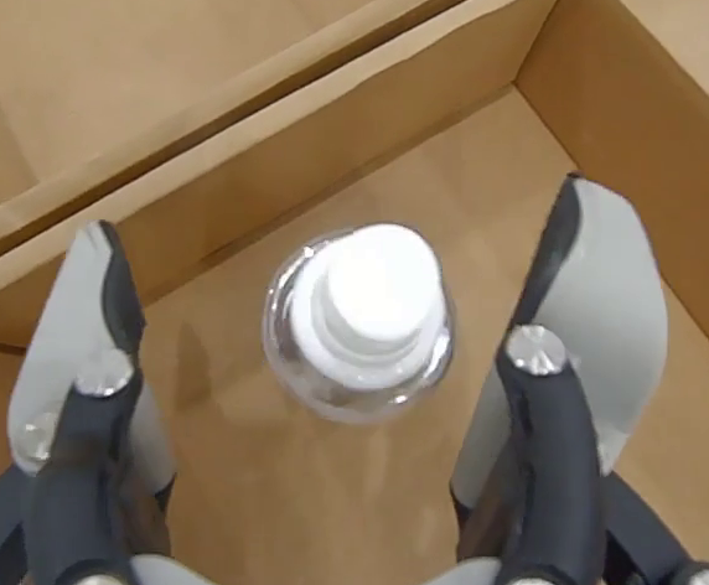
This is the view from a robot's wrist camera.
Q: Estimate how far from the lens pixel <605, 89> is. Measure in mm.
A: 189 mm.
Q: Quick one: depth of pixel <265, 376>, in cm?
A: 21.1 cm.
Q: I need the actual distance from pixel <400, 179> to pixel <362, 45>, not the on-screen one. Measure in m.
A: 0.067 m.
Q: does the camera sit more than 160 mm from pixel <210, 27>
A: Yes.
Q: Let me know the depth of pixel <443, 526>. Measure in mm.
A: 205 mm.
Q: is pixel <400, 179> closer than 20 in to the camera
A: Yes.
